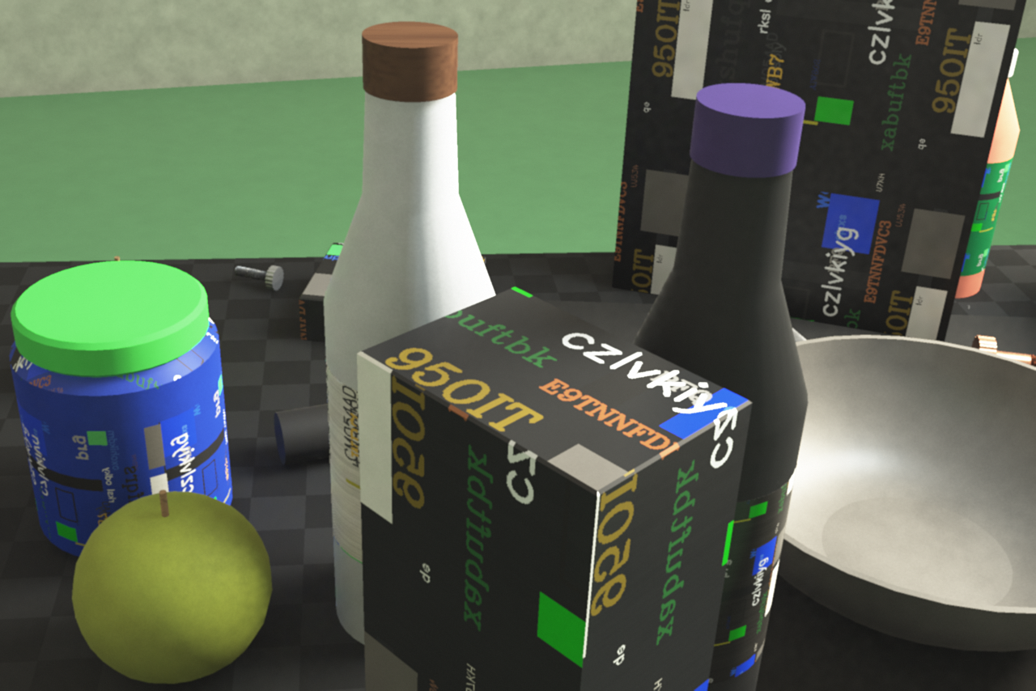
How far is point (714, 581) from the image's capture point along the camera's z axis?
0.349 metres

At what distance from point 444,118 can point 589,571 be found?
163mm

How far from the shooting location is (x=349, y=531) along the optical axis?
45.8 cm

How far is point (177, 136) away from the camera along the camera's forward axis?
3.340 metres

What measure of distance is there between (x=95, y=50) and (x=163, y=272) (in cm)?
333.7

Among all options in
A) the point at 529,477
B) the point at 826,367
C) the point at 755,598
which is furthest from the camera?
the point at 826,367

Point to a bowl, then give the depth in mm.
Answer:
[917, 491], 575 mm

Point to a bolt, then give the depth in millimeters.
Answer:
[268, 277], 727 millimeters

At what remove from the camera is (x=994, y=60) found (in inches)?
24.88

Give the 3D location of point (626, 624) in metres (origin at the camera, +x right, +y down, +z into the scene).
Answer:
(0.028, 0.072, 0.321)

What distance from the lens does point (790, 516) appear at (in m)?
0.552

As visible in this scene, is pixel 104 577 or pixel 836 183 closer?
pixel 104 577

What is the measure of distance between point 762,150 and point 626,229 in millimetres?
398

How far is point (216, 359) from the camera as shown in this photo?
1.660ft

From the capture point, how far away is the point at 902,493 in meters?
0.574

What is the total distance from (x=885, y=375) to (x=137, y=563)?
1.168ft

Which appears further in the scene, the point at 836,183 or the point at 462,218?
the point at 836,183

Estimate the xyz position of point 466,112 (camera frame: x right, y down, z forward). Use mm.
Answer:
(-149, -673, 3601)

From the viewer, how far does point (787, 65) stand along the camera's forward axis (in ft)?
2.175
